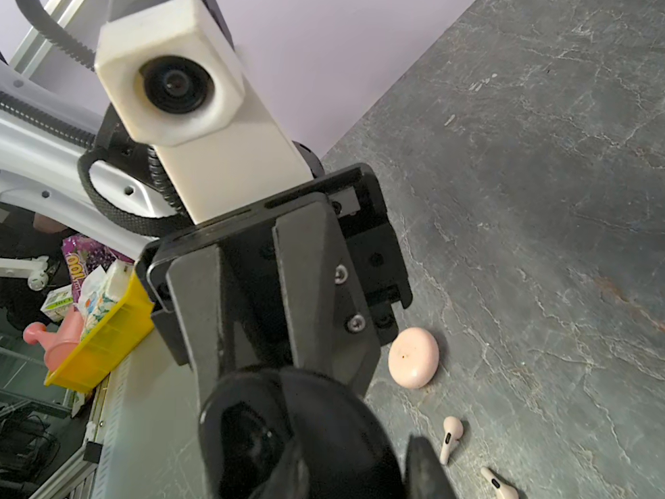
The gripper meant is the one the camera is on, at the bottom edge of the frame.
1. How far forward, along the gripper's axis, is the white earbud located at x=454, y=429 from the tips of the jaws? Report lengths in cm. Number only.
17.6
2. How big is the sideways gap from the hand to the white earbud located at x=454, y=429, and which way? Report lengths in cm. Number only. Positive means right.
7.5
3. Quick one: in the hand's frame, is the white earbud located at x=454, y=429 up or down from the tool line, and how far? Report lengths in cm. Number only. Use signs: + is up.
-20.4
